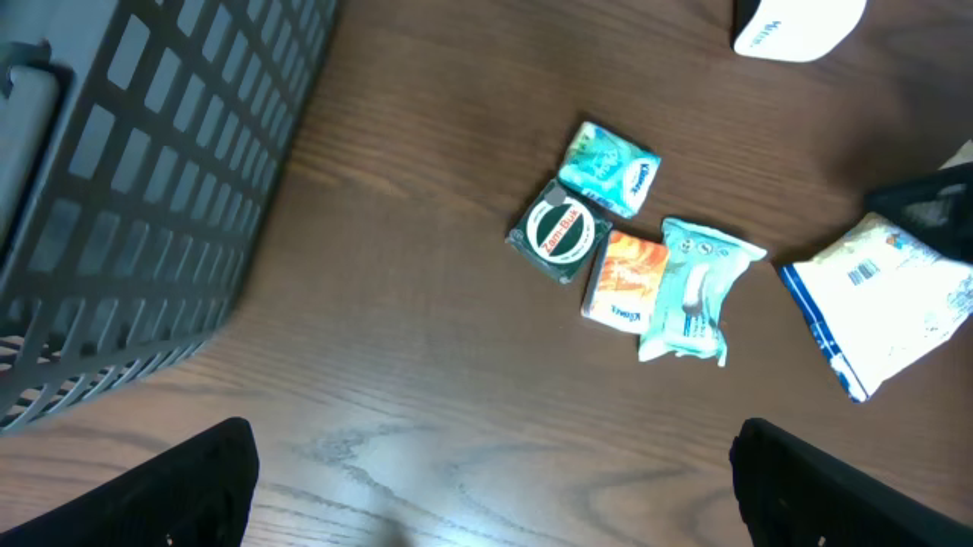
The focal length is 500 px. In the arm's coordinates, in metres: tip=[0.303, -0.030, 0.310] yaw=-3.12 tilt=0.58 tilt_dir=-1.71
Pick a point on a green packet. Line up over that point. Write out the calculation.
Green packet: at (558, 233)
Going straight down, the gripper lands at: (449, 356)
Error right in the picture ≈ 0.086 m
Error up in the picture ≈ 0.100 m
Picture right, in the arm's axes = (cos(yaw), sin(yaw)) = (cos(-3.12), sin(-3.12)) = (-1.000, -0.022)
Picture up, in the arm's axes = (-sin(yaw), cos(yaw)) = (0.022, -1.000)
Move = error right × picture right + error up × picture up = 0.086 × (-1.000, -0.022) + 0.100 × (0.022, -1.000) = (-0.084, -0.102) m
New position = tip + move = (0.303, -0.030) + (-0.084, -0.102) = (0.219, -0.132) m
Length of the move = √((-0.084)² + (-0.102)²) = 0.132 m
Lined up before moving (within 0.02 m)? 0.132 ≥ 0.02, so no
